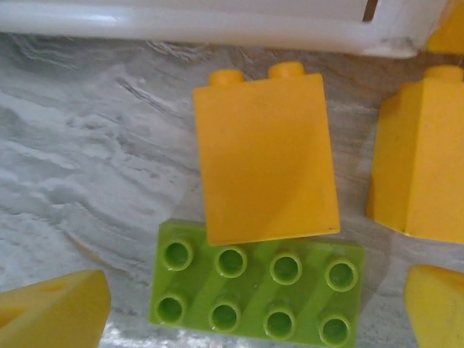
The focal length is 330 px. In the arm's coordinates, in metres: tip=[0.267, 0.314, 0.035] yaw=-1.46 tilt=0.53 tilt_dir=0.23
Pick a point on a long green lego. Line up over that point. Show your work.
Long green lego: pixel (257, 294)
Going straight down, the gripper lands at: (258, 280)
Error right in the picture ≈ 0.000 m
Error up in the picture ≈ -0.004 m
Picture right, in the arm's axes = (cos(yaw), sin(yaw)) = (cos(-1.46), sin(-1.46)) = (0.111, -0.994)
Picture up, in the arm's axes = (-sin(yaw), cos(yaw)) = (0.994, 0.111)
Move = error right * picture right + error up * picture up = 0.000 * (0.111, -0.994) + (-0.004) * (0.994, 0.111) = (-0.004, 0.000) m
New position = tip + move = (0.267, 0.314) + (-0.004, 0.000) = (0.263, 0.314) m
Length of the move = sqrt((-0.004)^2 + 0.000^2) = 0.004 m
Lined up to begin with (within 0.02 m)? 0.004 < 0.02, so yes
